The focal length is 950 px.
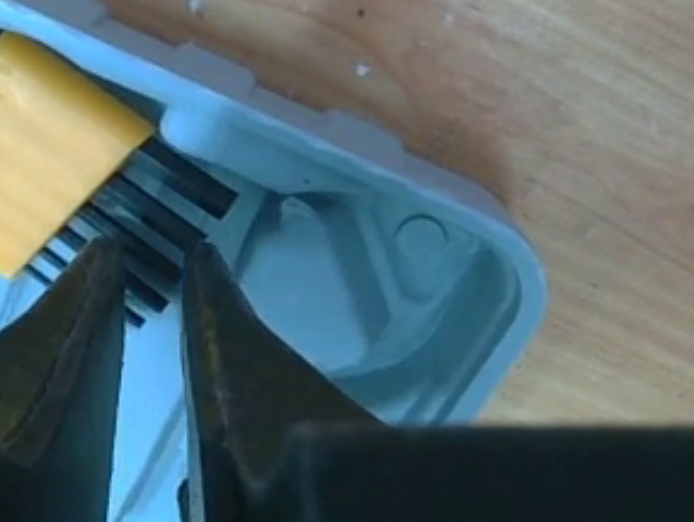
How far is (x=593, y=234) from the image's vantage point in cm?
17.0

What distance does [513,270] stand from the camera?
0.482ft

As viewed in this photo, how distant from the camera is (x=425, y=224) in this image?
0.162m

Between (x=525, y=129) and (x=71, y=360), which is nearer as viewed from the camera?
(x=71, y=360)

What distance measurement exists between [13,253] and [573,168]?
0.308 feet

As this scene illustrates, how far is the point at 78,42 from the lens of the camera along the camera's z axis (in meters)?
0.128

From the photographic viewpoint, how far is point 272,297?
0.533ft

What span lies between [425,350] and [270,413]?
8.8 cm

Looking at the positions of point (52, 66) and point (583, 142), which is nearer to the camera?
point (52, 66)

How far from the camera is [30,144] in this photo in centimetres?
14.1

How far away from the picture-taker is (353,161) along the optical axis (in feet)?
0.454

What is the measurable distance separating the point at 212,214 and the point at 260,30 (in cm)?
3.1

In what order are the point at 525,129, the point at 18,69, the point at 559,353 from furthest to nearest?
the point at 559,353 > the point at 525,129 > the point at 18,69

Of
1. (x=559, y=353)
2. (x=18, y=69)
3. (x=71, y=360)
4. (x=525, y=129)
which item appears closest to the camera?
(x=71, y=360)

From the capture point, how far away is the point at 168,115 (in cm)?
13.7

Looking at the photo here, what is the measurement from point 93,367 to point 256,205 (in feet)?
0.178

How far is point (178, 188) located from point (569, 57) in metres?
0.065

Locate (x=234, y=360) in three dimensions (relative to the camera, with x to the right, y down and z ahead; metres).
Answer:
(-0.012, 0.010, 0.097)

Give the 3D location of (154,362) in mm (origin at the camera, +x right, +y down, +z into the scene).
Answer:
(-35, 18, 170)

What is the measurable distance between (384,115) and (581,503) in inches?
5.03

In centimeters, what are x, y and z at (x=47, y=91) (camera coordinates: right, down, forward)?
(-4.5, -2.6, 13.7)

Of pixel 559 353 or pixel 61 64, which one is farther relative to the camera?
pixel 559 353

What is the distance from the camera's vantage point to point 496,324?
0.512 ft
